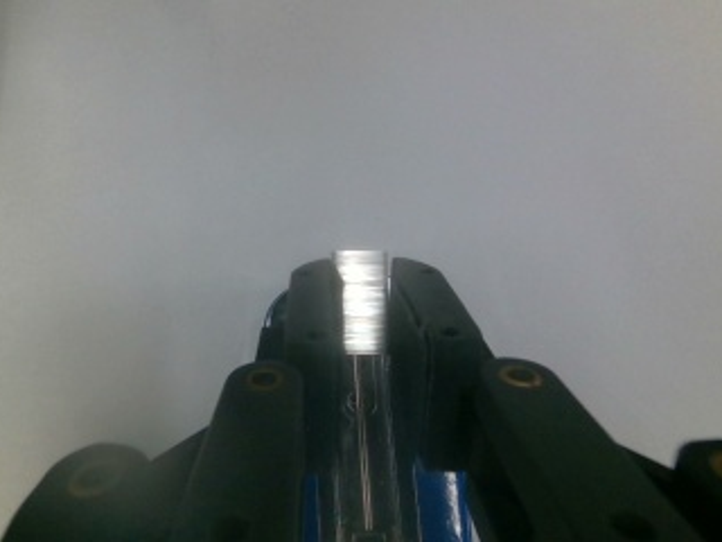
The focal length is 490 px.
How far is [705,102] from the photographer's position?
19.4cm

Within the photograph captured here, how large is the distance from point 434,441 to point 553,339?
95mm

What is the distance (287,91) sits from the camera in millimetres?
202

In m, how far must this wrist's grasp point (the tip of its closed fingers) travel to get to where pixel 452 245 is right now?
0.070

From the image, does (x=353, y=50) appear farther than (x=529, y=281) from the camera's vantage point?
Yes

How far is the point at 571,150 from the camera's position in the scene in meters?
0.187

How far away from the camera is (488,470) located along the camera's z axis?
0.219 ft

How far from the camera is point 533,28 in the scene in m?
0.211

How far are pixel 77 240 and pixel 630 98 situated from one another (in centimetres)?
21.7

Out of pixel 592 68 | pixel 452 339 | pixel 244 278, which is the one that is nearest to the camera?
pixel 452 339

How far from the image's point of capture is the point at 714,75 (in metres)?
0.199

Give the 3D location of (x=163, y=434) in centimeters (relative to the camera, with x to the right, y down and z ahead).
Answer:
(-6.2, 5.2, 15.0)

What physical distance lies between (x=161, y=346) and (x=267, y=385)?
0.353 feet

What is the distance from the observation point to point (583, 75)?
0.658 ft

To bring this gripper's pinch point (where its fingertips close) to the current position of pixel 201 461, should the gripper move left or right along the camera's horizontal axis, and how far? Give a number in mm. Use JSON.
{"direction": "left", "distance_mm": 17}

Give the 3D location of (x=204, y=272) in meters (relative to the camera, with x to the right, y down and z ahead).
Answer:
(-0.056, 0.000, 0.171)

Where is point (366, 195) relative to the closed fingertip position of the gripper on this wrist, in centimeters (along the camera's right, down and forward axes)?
(0.3, -3.4, 6.9)

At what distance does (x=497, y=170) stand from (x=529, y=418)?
0.137 metres

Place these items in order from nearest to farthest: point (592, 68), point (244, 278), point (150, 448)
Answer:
point (150, 448)
point (244, 278)
point (592, 68)

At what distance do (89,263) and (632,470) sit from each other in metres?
0.177

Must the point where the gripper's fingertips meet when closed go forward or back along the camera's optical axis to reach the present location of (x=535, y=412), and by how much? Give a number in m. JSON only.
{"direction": "back", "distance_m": 0.048}

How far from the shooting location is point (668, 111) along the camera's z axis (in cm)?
19.3

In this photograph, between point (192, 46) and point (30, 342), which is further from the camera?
point (192, 46)

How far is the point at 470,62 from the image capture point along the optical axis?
205mm

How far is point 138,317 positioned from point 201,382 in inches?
1.33

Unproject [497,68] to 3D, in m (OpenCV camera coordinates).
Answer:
(0.055, -0.082, 0.203)

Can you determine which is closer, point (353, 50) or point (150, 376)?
point (150, 376)
